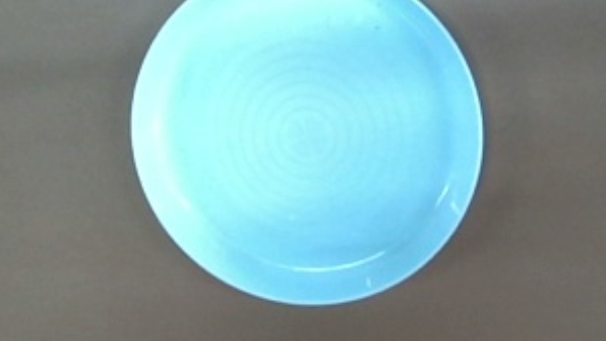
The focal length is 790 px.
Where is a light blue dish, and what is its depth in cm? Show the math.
Pixel: (309, 118)
Edge pixels: (132, 130), (481, 130)
Apparent span = 481 − 132 = 349 px
True span ≈ 18.5 cm
Distance = focal length × true span / apparent span = 790 × 18.5 / 349 = 41.9 cm
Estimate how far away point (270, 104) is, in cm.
42.3
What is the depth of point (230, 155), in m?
0.436
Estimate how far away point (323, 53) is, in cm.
41.0
